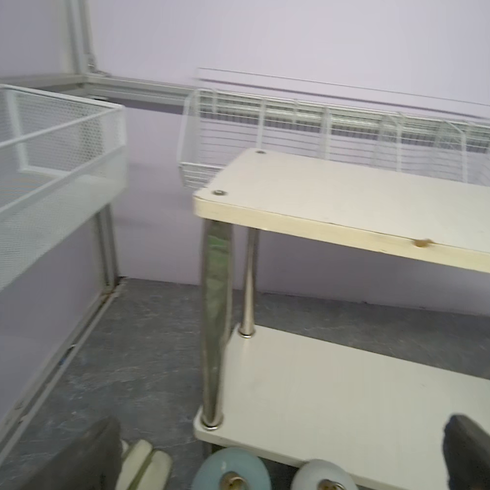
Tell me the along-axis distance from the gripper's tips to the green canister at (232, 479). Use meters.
0.135 meters
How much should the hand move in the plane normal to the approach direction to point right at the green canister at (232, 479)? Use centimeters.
Left: 4.2 centimeters, then down: 25.6 centimeters
